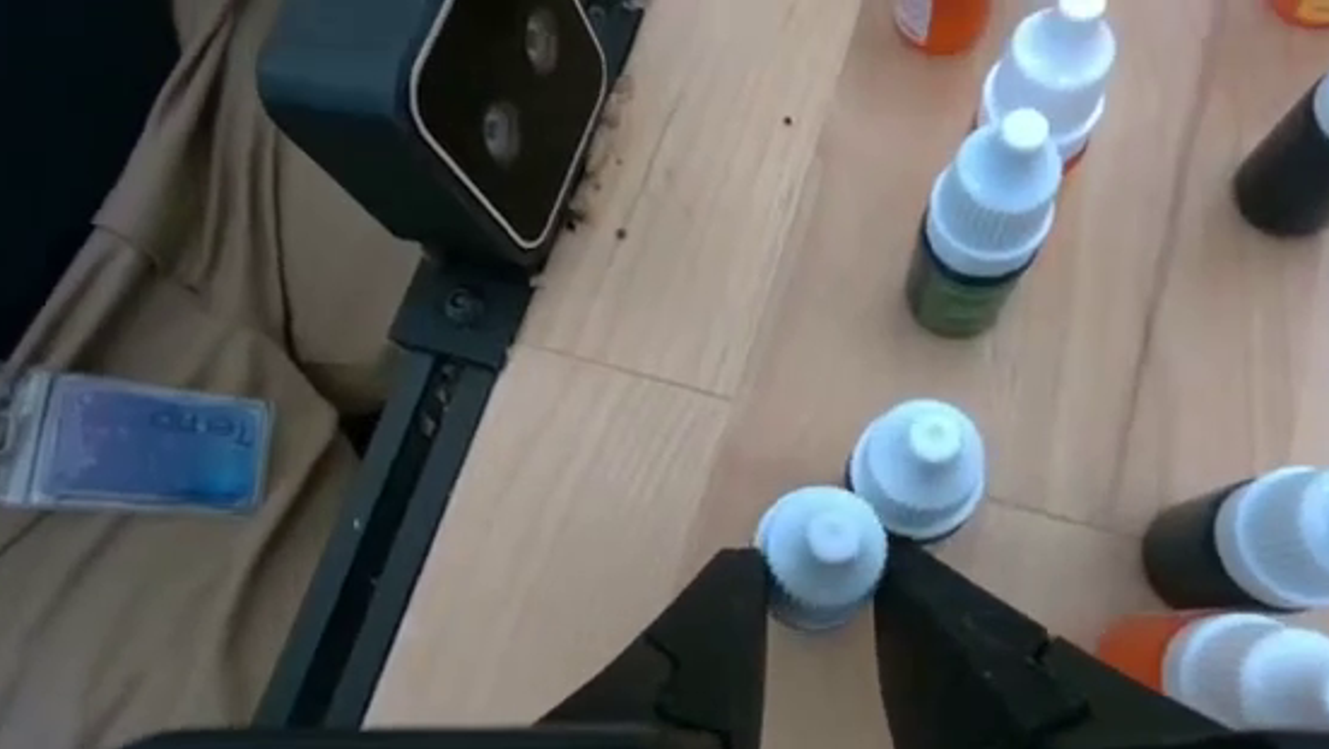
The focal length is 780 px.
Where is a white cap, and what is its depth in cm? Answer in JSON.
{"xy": [918, 456], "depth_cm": 9.1}
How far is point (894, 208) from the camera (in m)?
0.149
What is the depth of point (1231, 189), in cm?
14.3
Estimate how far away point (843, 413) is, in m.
0.140
